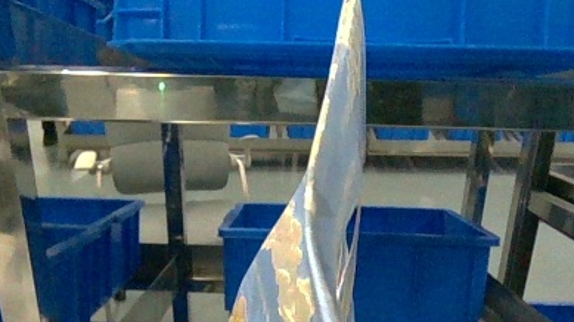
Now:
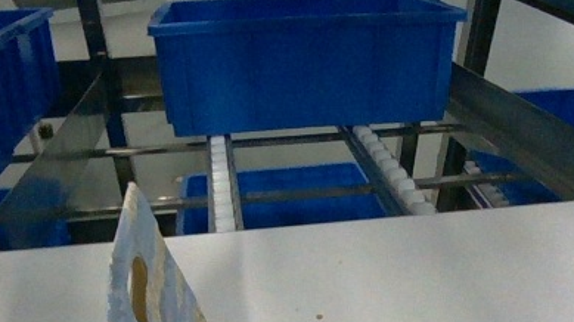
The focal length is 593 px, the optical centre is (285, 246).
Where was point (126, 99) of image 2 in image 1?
[193, 280]
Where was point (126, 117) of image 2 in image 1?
[191, 296]
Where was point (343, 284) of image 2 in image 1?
out of view
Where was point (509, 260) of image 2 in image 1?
out of view
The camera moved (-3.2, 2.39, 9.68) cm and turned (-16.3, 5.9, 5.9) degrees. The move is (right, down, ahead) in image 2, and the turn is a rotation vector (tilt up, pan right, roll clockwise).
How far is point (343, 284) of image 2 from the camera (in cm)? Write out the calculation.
Same point in image 1: out of view, so can't triangulate
Depth ≈ 48.1 cm
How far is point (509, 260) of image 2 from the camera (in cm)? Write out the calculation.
Same point in image 1: out of view, so can't triangulate
Depth ≈ 50.1 cm
